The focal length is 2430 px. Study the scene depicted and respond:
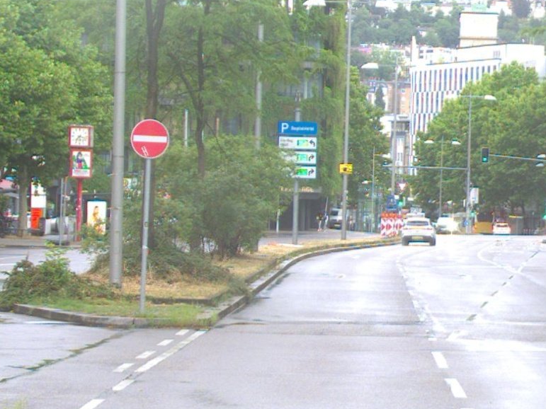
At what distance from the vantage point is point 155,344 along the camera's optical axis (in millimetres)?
31304

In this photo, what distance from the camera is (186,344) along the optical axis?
103ft

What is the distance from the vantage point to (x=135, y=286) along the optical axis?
41719 mm

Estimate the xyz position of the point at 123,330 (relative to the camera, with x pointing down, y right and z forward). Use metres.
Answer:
(1.79, -2.14, 34.85)

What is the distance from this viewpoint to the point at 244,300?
42996 mm

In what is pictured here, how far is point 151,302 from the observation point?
40.6 m

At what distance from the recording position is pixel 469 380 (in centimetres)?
2506

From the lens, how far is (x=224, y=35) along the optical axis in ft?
190

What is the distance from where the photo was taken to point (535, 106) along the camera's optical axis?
4090cm

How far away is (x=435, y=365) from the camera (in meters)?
27.5

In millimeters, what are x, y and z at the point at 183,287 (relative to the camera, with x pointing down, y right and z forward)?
(1510, -1623, 44302)

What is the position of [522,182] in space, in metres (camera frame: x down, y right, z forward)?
(-0.36, 4.22, 40.96)

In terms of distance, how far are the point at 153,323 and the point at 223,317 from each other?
115cm
